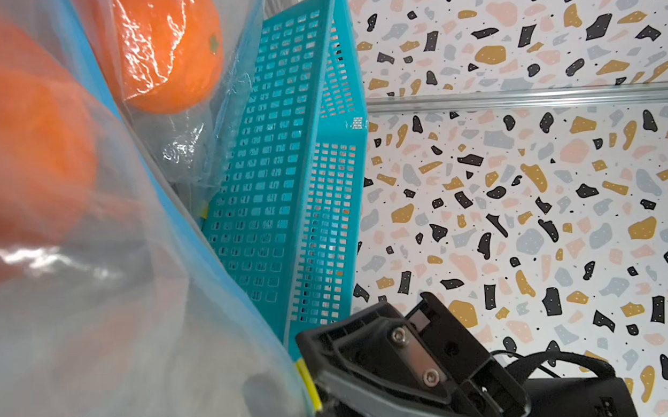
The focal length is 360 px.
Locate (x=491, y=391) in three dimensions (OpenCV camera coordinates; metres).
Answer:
(0.065, 0.071, 0.149)

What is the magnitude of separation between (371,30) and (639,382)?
81.8 cm

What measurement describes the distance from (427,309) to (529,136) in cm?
83.0

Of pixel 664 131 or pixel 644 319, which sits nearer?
pixel 644 319

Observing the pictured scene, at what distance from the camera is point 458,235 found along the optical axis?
0.833 meters

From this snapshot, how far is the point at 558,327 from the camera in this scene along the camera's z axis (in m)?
0.741

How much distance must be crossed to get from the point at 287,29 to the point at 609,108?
835 millimetres

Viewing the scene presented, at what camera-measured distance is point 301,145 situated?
0.944 ft

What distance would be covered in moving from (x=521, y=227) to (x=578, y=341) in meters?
0.235

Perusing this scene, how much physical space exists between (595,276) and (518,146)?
0.305 meters

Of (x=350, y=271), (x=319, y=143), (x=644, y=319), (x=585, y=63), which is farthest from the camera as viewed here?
(x=585, y=63)

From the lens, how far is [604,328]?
28.56 inches

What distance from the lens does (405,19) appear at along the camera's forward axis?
0.735 metres

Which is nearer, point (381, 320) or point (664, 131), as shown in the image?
point (381, 320)

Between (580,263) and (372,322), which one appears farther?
(580,263)

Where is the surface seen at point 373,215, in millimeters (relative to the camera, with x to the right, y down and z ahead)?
(93, 21, 886)

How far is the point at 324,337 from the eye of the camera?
135mm

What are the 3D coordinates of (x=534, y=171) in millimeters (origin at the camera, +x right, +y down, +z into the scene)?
(451, -75, 844)

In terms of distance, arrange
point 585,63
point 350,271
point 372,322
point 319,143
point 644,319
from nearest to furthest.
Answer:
point 372,322 → point 350,271 → point 319,143 → point 644,319 → point 585,63

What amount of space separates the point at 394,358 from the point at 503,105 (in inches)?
35.03

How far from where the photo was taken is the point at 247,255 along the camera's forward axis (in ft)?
0.908

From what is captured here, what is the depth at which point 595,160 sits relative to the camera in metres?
0.826

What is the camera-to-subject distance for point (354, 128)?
0.545 metres
